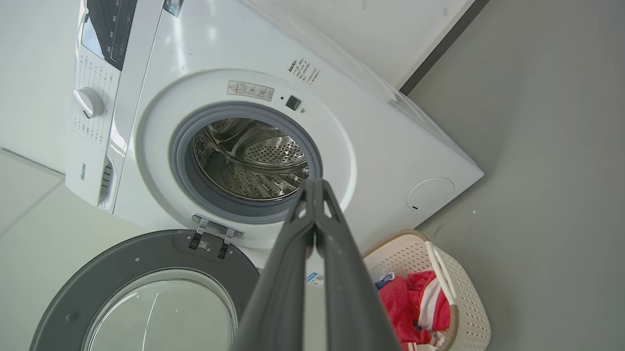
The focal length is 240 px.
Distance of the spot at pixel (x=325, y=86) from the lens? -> approx. 41.9 centimeters
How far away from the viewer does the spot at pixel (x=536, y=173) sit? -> approx. 48.3 centimeters
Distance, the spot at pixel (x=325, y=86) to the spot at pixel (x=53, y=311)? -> approx. 67.1 centimeters
